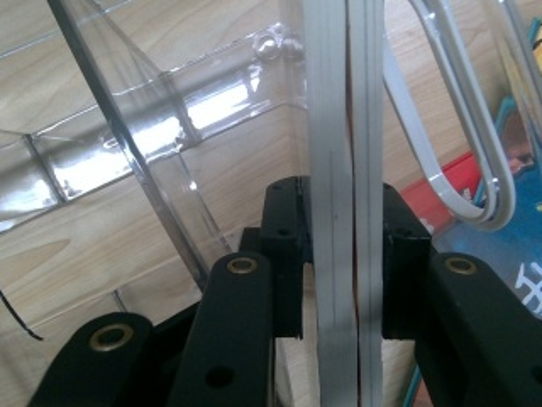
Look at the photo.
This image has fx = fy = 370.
viewer distance to pixel (73, 155): 8 in.
deeper of pixel (276, 56) and pixel (320, 229): Pixel (276, 56).
line length pixel (27, 138) to pixel (209, 180): 4 in.
pixel (31, 273) camera range: 9 in.
pixel (276, 56) ↔ pixel (73, 155) distance: 5 in.
camera-to-pixel (209, 180) distance: 9 in.
